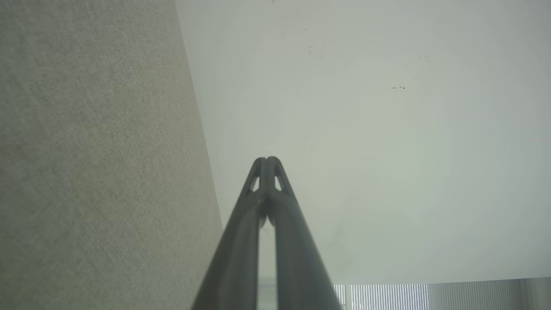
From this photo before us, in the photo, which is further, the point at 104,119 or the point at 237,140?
the point at 237,140

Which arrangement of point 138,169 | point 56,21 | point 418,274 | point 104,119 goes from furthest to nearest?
point 418,274
point 138,169
point 104,119
point 56,21

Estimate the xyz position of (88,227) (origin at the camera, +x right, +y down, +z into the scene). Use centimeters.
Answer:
(-14.1, 6.1, 15.5)

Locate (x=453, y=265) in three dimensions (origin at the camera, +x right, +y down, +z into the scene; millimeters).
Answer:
(810, 523, 891)

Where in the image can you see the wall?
[387, 128]

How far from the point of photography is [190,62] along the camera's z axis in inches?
20.98

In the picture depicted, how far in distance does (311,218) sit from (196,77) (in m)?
0.680

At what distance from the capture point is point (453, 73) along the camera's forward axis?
0.554m

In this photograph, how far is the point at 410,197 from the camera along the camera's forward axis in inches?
32.41

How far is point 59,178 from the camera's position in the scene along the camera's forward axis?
13.3cm

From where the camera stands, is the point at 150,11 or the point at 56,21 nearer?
the point at 56,21

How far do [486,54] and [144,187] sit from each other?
2.690 feet

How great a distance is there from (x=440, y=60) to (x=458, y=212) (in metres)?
0.627

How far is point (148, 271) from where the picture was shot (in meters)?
0.228

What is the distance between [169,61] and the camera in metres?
0.284

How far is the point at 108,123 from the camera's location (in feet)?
0.569

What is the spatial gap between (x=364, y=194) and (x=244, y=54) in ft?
2.173

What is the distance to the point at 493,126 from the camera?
64.3cm
